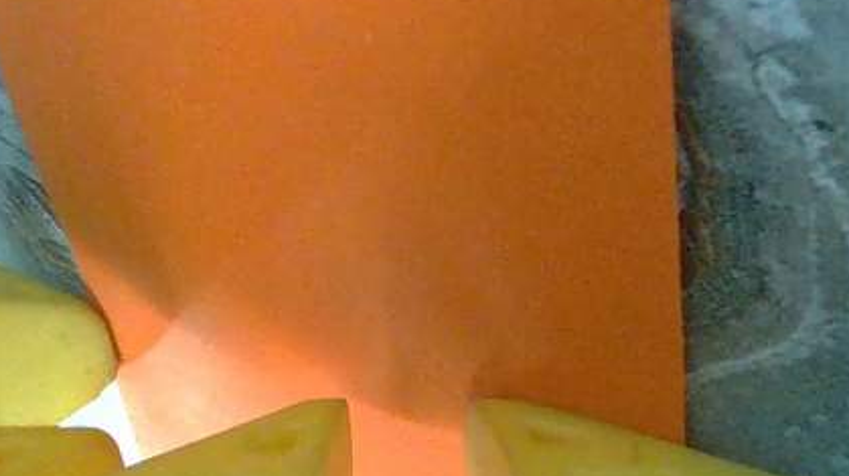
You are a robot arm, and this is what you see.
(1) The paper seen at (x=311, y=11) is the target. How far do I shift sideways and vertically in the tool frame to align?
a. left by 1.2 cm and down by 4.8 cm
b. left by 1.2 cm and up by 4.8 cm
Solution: b
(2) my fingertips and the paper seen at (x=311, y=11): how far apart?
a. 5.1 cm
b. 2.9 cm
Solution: a
